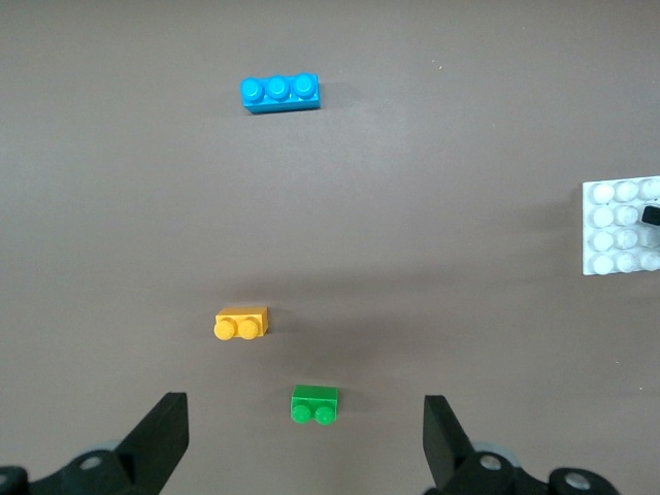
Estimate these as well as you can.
Where is the yellow block left-right relative to the gripper fingers, and how far?
=> left by 10.3 centimetres
Quick check: fingertips to the yellow block, along the approach axis, how far?
=> 34.9 centimetres
